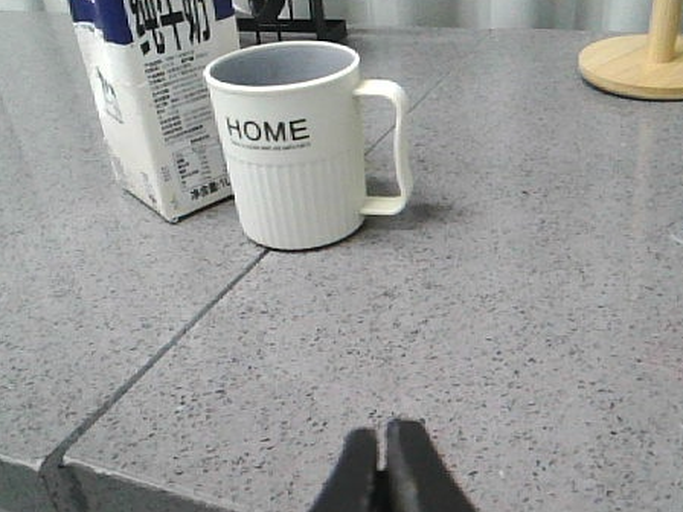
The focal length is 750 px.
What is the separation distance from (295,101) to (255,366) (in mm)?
131

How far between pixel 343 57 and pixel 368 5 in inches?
17.86

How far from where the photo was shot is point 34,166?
57.2cm

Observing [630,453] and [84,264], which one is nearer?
[630,453]

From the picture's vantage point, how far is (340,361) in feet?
1.116

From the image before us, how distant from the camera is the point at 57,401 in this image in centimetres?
33.9

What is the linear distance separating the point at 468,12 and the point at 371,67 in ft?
0.571

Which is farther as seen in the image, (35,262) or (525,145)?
(525,145)

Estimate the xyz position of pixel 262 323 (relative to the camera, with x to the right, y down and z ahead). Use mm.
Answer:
(-39, 34, 372)

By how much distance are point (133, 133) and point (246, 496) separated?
252 millimetres

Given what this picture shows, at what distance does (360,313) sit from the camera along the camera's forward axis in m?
0.371

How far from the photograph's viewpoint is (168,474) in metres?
0.294

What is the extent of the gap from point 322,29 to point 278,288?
17.30 inches

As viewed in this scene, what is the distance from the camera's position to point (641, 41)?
0.644 meters

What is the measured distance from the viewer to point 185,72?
17.21 inches

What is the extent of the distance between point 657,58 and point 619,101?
2.35 inches

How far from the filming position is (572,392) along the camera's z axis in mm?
307

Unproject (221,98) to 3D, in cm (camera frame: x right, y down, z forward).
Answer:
(-6.0, -8.0, 38.8)

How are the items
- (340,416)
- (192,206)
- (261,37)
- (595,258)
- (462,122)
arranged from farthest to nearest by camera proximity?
(261,37)
(462,122)
(192,206)
(595,258)
(340,416)

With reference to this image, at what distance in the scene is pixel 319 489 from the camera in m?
0.278

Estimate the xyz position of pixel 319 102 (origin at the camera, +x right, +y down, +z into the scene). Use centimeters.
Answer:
(-1.1, -7.6, 37.9)

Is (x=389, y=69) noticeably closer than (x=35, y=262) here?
No

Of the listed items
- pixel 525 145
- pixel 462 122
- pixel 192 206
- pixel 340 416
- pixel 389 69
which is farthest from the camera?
pixel 389 69
